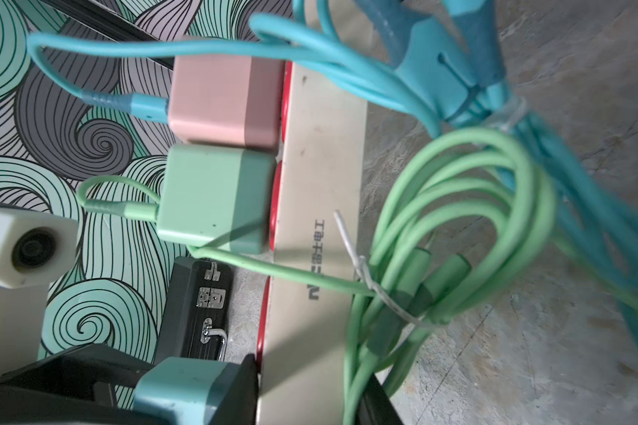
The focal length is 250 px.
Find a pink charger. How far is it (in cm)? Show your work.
Pixel: (224, 109)
Endpoints: (170, 95), (280, 105)
Span in the image = sqrt((280 - 170)**2 + (105 - 95)**2) = 110 px
Actual span ~ 3.9 cm
Distance = focal length * actual span / span in the image = 250 * 3.9 / 110 = 8.9 cm
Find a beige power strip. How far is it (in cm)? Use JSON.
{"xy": [304, 341], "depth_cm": 7.8}
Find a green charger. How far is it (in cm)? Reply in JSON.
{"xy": [211, 205], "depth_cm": 9.1}
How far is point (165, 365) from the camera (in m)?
0.110
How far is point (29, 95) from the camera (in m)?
0.449
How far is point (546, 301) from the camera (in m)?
0.130
